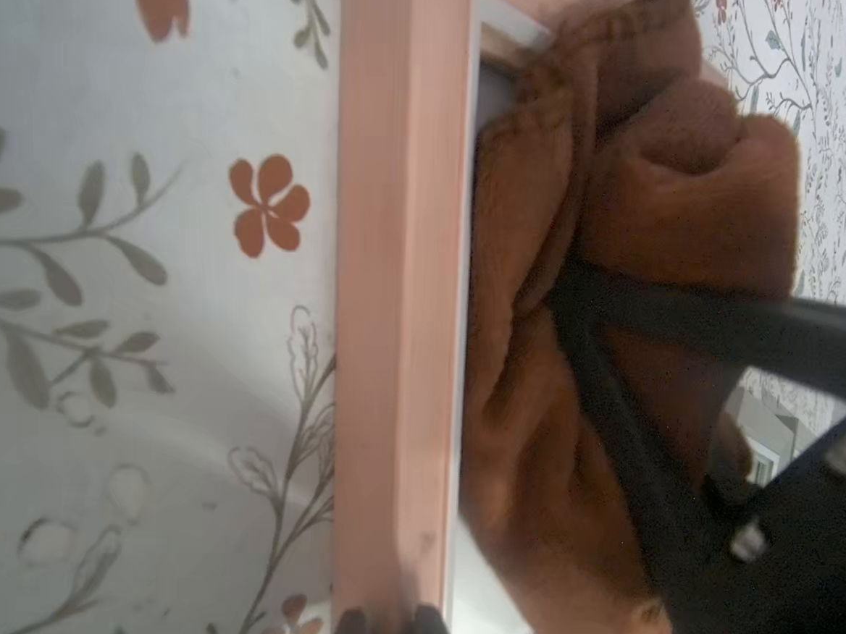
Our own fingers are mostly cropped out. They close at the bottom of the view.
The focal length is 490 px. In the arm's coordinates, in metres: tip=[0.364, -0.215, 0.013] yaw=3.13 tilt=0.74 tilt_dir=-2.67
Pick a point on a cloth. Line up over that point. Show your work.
Cloth: pixel (642, 191)
Spot straight below the gripper: (355, 591)
Offset right in the picture ≈ 0.048 m
Offset up in the picture ≈ 0.081 m
Picture right, in the arm's axes = (cos(yaw), sin(yaw)) = (cos(3.13), sin(3.13)) = (-1.000, 0.012)
Picture up, in the arm's axes = (-sin(yaw), cos(yaw)) = (-0.012, -1.000)
Move = offset right × picture right + offset up × picture up = 0.048 × (-1.000, 0.012) + 0.081 × (-0.012, -1.000) = (-0.049, -0.080) m
New position = tip + move = (0.364, -0.215) + (-0.049, -0.080) = (0.315, -0.295) m
Length of the move = √((-0.049)² + (-0.080)²) = 0.094 m
Lined up to begin with (within 0.02 m)? 0.094 ≥ 0.02, so no
